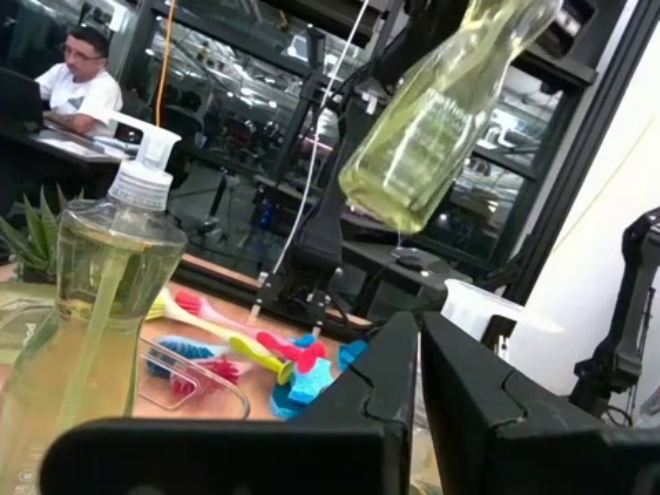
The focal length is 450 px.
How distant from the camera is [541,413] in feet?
0.191

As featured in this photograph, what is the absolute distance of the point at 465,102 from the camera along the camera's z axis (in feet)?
0.616

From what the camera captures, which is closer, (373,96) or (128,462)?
(128,462)

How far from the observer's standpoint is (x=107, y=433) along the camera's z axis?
0.123 ft

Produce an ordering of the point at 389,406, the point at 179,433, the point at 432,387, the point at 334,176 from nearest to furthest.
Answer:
the point at 179,433
the point at 389,406
the point at 432,387
the point at 334,176

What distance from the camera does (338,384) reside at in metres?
0.069

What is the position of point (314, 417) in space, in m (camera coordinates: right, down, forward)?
(-0.002, 0.022, 0.058)

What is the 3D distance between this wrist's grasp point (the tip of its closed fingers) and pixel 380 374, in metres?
0.038

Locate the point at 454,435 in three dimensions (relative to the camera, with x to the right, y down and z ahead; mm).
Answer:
(21, 31, 71)

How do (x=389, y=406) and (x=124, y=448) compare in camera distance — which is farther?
(x=389, y=406)

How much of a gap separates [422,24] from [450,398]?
1.772 ft

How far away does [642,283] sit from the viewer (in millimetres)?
735

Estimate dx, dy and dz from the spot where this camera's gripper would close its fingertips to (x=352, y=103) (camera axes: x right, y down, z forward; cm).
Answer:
(2.1, -26.5, 65.1)

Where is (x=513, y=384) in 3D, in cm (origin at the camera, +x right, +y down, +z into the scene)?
(2.9, 2.1, 6.7)

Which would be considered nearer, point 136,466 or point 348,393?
point 136,466

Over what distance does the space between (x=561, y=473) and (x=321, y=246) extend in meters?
0.710

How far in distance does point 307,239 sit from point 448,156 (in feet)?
1.817

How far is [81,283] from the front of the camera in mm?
206

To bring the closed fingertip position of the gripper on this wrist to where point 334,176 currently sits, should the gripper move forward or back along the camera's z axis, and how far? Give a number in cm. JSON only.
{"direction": "forward", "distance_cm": 63.8}

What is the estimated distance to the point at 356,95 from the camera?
76.1 cm

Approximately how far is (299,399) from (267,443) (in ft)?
1.609

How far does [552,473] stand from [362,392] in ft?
0.095

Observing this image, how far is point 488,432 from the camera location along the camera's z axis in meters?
0.057

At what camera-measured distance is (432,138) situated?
0.628 ft

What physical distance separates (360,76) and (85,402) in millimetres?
647

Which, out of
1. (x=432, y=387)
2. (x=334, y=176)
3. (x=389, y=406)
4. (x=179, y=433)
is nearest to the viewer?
(x=179, y=433)
